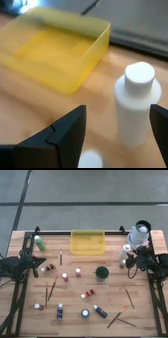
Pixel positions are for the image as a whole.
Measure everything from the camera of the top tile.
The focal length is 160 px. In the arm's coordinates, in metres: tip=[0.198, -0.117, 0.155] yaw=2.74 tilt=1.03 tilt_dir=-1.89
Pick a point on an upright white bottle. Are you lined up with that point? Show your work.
Upright white bottle: pixel (137, 103)
Spot straight below the gripper: (129, 165)
Gap right in the picture ~ 0.013 m
Gap up in the picture ~ 0.027 m
Picture right, in the arm's axes = (cos(yaw), sin(yaw)) = (cos(2.74), sin(2.74)) = (-0.920, 0.391)
Picture up, in the arm's axes = (-sin(yaw), cos(yaw)) = (-0.391, -0.920)
Move = gap right * picture right + gap up * picture up = 0.013 * (-0.920, 0.391) + 0.027 * (-0.391, -0.920) = (-0.023, -0.020) m
Goal = tip + move = (0.198, -0.117) + (-0.023, -0.020) = (0.175, -0.137) m
Length of the move = sqrt((-0.023)**2 + (-0.020)**2) = 0.030 m
Lined up (within 0.02 m)? 0.030 >= 0.02, so no
